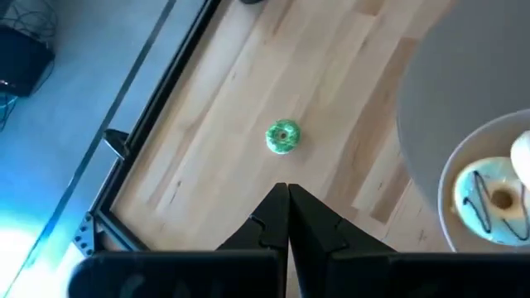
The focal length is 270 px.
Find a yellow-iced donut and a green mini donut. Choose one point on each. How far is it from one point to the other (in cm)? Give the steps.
Yellow-iced donut: pixel (490, 194), depth: about 25.9 cm
Green mini donut: pixel (282, 136), depth: about 37.2 cm
Gap in the image plane: about 20.6 cm
Depth gap = 37.2 - 25.9 = 11.3 cm
Distance = sqrt(gap in the image plane^2 + depth gap^2) = sqrt(20.6^2 + 11.3^2) = 23.5 cm
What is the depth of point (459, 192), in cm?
26.9
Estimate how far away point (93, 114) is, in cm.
208.9
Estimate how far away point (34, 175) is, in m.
2.214
